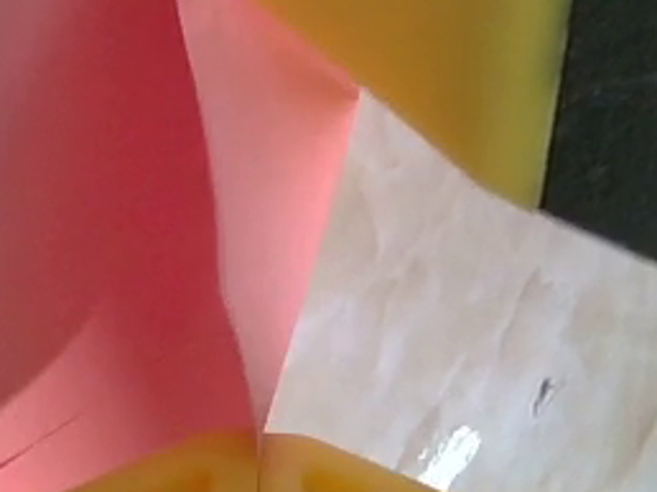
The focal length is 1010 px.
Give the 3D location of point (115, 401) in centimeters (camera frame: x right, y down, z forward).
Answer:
(-2.5, 1.8, 11.9)

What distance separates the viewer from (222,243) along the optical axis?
122 mm

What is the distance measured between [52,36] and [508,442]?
0.14 metres

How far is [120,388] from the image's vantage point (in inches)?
4.68

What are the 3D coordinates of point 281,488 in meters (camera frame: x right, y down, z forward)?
(-0.004, 0.018, 0.080)

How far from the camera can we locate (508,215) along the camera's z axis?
0.18 meters

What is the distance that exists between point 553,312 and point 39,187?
0.13 meters

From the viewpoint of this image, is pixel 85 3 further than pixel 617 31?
Yes

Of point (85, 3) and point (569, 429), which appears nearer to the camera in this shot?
point (85, 3)

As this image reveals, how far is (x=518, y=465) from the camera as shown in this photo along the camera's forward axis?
0.691ft

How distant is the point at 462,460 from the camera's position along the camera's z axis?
191 millimetres

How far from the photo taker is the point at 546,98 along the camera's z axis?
0.234ft

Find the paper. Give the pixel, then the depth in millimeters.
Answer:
(14, 6), 95 millimeters

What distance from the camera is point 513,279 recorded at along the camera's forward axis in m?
0.19

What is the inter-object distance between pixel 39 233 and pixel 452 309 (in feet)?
0.29

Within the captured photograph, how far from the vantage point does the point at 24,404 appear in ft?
0.36
